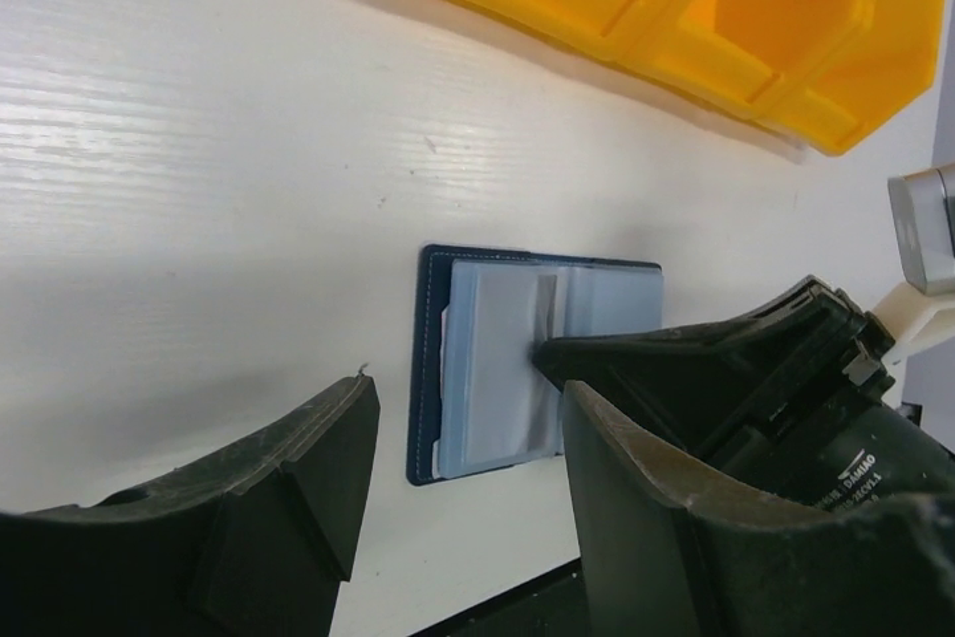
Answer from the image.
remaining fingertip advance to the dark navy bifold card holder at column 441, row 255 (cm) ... 9.2
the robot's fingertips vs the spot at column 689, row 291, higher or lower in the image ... lower
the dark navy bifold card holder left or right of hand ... left
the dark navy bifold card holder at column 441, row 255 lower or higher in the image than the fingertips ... higher
